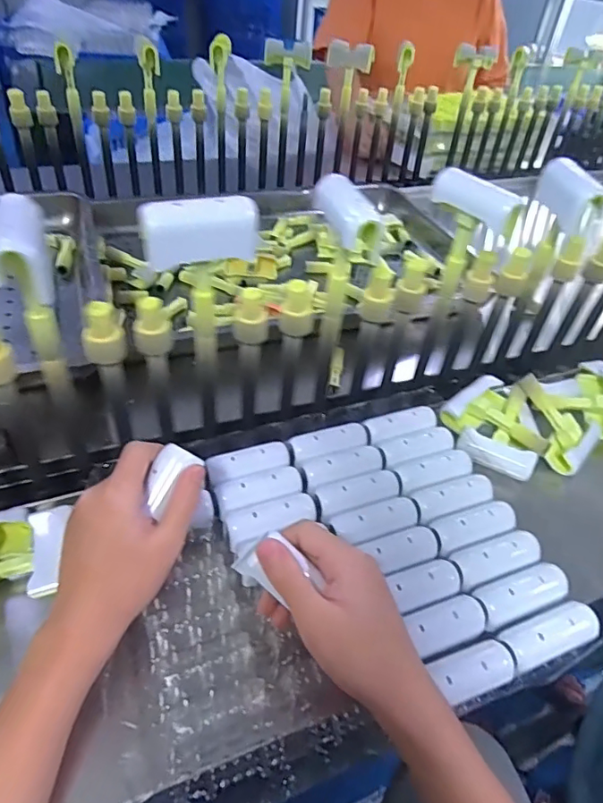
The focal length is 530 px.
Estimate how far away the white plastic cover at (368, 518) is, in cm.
44.8
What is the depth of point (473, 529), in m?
0.447
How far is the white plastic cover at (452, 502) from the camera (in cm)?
47.5
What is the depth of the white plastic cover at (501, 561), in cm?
43.5
